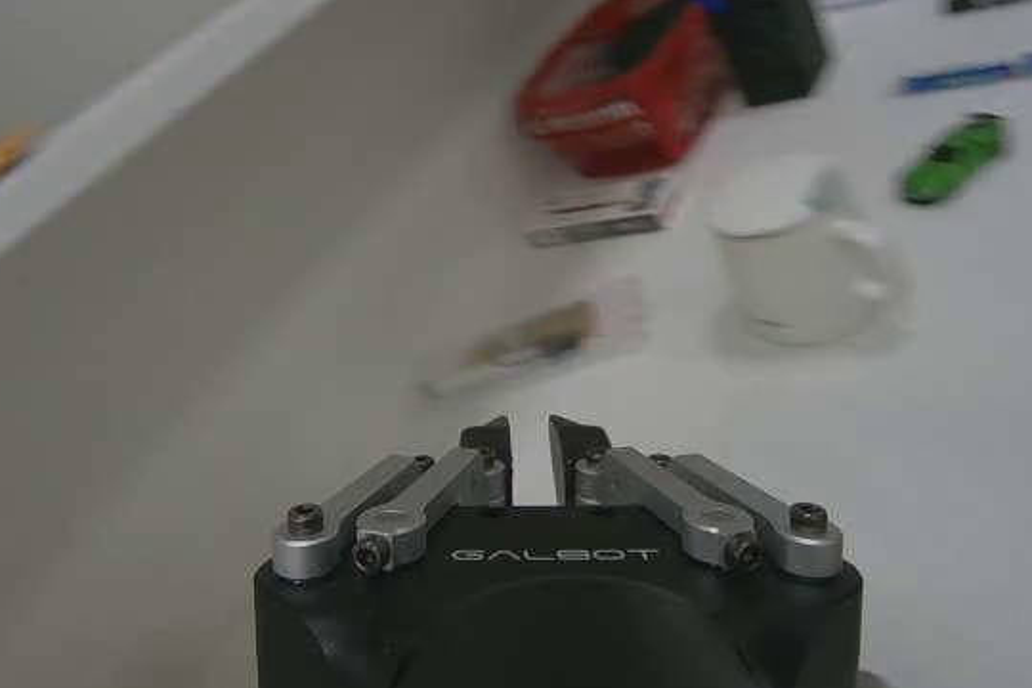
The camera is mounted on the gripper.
Q: farther from camera: the white mug or the green toy car?
A. the green toy car
B. the white mug
A: A. the green toy car
Q: Depth of the blue pen from the viewer?
A. 58 cm
B. 37 cm
A: A. 58 cm
Q: How broad is the white mug?
A. 17 cm
B. 9 cm
C. 5 cm
A: B. 9 cm
